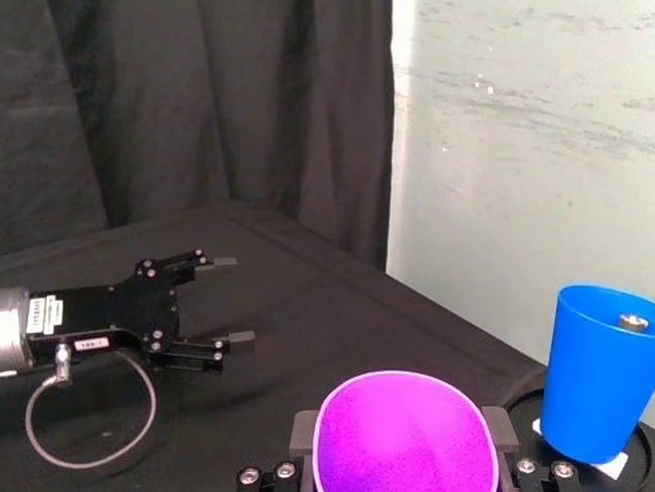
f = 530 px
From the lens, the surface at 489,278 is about 0.92 m away.
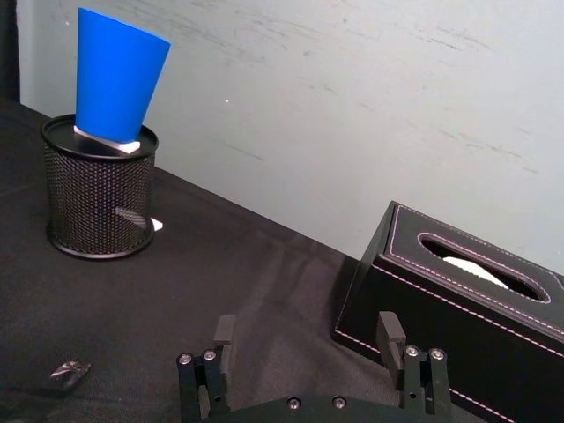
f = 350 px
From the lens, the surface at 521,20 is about 0.53 m away.
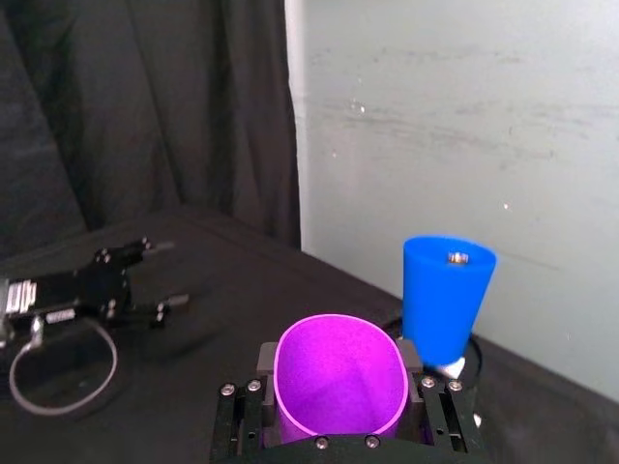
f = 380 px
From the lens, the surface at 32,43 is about 0.62 m away.
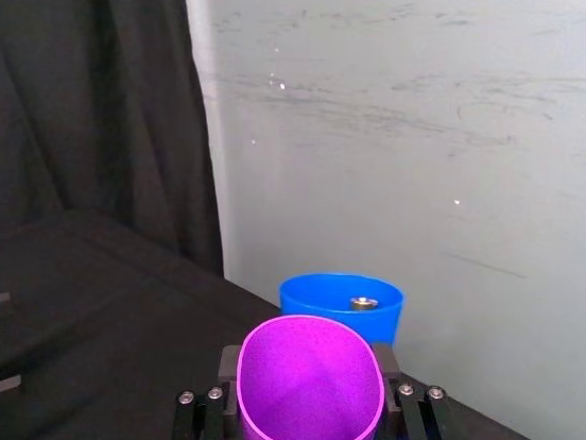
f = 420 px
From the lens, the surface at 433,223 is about 0.65 m away.
